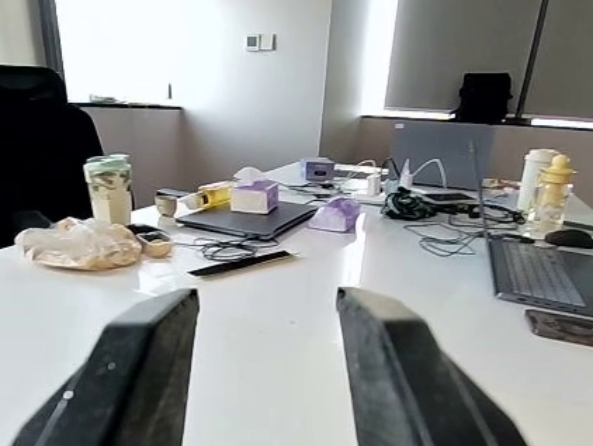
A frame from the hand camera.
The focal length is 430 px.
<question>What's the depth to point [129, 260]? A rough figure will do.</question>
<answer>69 cm</answer>
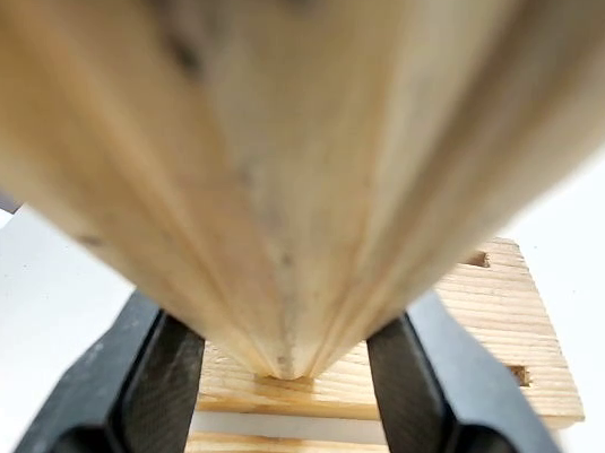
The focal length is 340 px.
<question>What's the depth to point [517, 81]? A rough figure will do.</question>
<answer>4 cm</answer>
